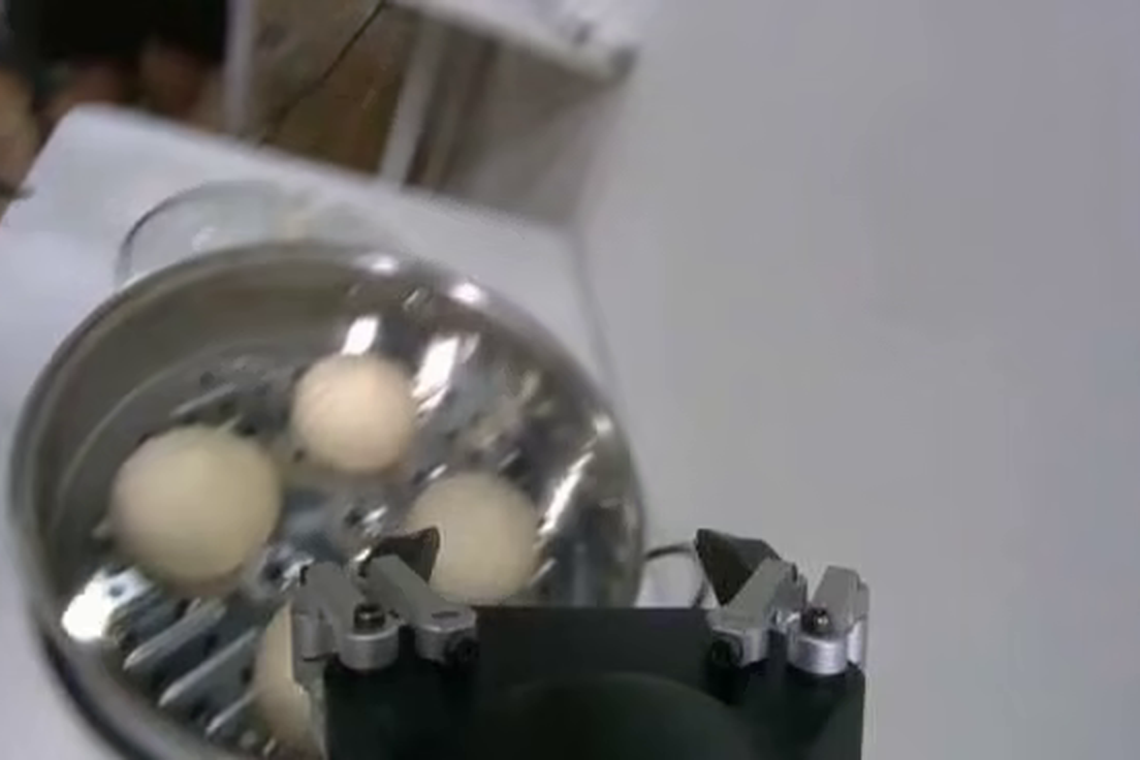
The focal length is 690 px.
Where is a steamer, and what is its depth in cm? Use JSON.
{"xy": [69, 426], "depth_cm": 32.1}
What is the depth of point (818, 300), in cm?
51.3
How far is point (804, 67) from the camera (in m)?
0.57
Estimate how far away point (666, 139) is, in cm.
77.3
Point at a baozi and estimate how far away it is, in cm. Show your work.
Pixel: (197, 502)
Endpoints: (135, 452), (255, 553)
Span in the image = sqrt((255 - 135)^2 + (553 - 452)^2) = 157 px
True span: about 7.5 cm
Distance = focal length * true span / span in the image = 690 * 7.5 / 157 = 33.0 cm
